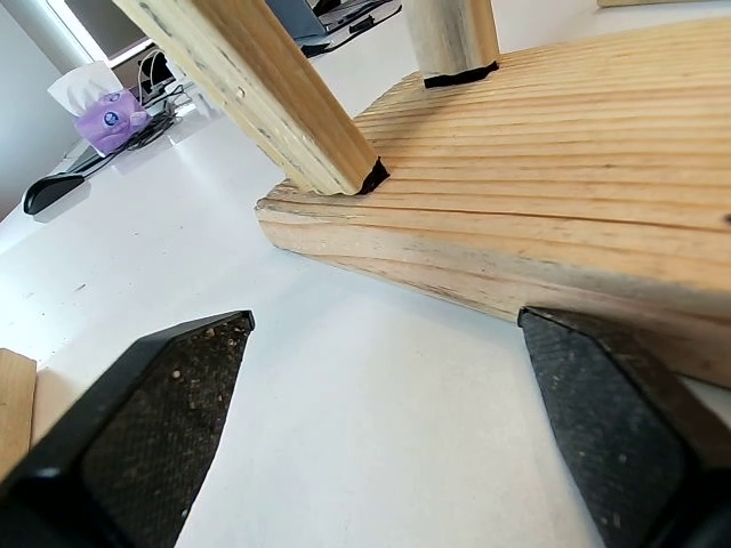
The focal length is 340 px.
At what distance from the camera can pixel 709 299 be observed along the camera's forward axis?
0.07 meters

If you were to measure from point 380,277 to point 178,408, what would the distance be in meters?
0.09

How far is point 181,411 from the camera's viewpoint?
0.07 m

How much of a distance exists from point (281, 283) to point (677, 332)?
0.14 m

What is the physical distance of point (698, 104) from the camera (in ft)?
0.33

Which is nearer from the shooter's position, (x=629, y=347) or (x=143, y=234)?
(x=629, y=347)

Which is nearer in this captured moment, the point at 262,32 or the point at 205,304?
the point at 262,32

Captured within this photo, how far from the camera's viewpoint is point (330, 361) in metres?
0.12

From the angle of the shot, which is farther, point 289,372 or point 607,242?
point 289,372

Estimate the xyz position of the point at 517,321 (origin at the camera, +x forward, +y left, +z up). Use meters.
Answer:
(0.099, -0.041, -0.007)

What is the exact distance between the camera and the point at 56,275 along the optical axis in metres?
0.28

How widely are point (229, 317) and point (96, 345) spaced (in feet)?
0.48

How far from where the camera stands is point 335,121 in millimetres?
126

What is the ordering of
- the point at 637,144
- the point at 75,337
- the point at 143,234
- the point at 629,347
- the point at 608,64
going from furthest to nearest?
1. the point at 143,234
2. the point at 75,337
3. the point at 608,64
4. the point at 637,144
5. the point at 629,347

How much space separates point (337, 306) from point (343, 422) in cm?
4.8

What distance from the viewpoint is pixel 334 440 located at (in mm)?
98

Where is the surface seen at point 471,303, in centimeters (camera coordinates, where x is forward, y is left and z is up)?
(11.1, -3.1, -0.2)

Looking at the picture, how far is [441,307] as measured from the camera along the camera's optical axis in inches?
4.60

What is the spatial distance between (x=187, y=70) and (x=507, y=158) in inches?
4.68

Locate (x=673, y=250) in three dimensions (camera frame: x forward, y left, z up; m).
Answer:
(0.072, -0.062, 0.010)

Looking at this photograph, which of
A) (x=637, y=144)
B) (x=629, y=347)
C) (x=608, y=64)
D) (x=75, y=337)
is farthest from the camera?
(x=75, y=337)

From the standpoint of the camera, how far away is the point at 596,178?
0.09 m

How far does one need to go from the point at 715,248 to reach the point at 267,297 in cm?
14.7
